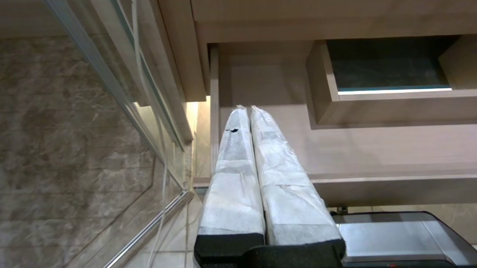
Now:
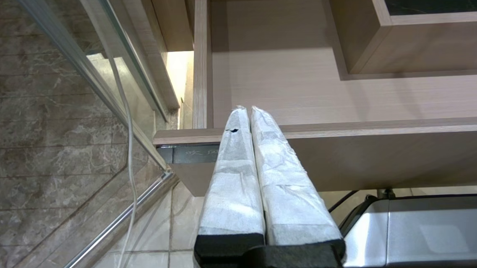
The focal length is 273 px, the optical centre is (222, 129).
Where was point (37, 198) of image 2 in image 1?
[84, 209]
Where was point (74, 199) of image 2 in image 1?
[112, 210]
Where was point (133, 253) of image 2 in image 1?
[158, 252]
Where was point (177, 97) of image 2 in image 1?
[191, 130]
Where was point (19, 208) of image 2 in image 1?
[71, 217]
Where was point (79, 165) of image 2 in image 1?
[115, 184]
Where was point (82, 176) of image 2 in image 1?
[118, 193]
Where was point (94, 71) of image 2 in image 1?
[150, 133]
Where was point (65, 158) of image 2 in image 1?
[104, 179]
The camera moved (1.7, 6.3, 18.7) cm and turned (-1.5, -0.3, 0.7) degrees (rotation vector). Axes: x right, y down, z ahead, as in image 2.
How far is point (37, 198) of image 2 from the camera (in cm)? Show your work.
Match in image 1: (84, 209)
Lens distortion: small
Without the rotation = (84, 209) rotated by (1.5, 0.3, -0.7) degrees = (88, 203)
Shift in x = 88 - 37 = 51 px
Pixels from centre = 88 - 222 = -134 px
Depth = (focal length * move right - pixels from centre * move ahead) / shift = (273 * 1.7 - (-134) * 18.7) / 51 = (464.1 - (-2505.8)) / 51 = 2969.9 / 51 = 58.2 cm
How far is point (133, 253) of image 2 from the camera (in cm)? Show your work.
Match in image 1: (158, 252)
Lens distortion: small
Without the rotation = (158, 252) rotated by (1.5, 0.3, -0.7) degrees = (162, 244)
Shift in x = 162 - 133 = 29 px
Pixels from centre = 162 - 222 = -60 px
Depth = (focal length * move right - pixels from centre * move ahead) / shift = (273 * 1.7 - (-60) * 18.7) / 29 = (464.1 - (-1122)) / 29 = 1586.1 / 29 = 54.7 cm
